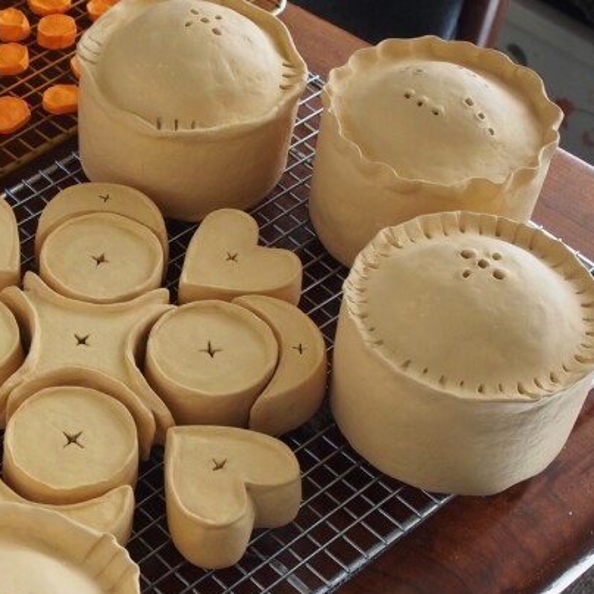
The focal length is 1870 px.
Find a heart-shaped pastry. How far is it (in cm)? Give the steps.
Location: (225, 490)
Edges: (174, 541), (277, 438)
Span in pixels = sqrt((277 - 174)^2 + (541 - 438)^2) = 146 px
Real span ≈ 6.0 cm
Depth = focal length * real span / span in pixels = 1870 * 6.0 / 146 = 76.8 cm
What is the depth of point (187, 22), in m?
0.874
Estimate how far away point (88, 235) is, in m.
0.868
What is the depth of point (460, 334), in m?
0.758
